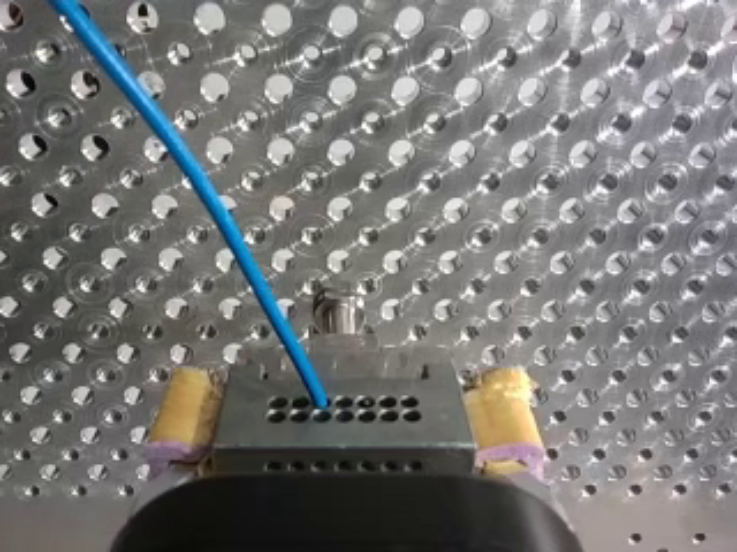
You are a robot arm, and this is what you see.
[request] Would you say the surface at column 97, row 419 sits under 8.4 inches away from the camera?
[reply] no
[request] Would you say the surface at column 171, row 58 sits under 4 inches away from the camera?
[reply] no
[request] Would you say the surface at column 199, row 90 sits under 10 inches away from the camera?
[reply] yes
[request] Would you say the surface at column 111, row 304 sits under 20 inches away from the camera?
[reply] yes
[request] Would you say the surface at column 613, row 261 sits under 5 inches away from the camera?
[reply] no
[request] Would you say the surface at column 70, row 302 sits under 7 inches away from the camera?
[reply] no
